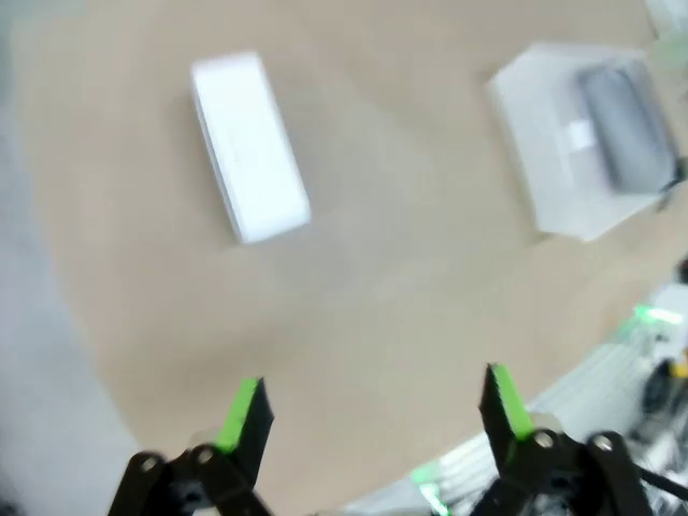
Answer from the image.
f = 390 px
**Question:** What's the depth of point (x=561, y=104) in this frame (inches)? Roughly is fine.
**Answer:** 17 inches

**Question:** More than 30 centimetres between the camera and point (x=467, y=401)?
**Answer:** Yes

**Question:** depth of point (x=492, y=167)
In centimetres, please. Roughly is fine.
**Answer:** 40 centimetres

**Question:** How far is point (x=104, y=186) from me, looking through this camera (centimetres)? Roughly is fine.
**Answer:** 28 centimetres

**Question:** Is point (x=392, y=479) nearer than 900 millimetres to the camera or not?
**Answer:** Yes

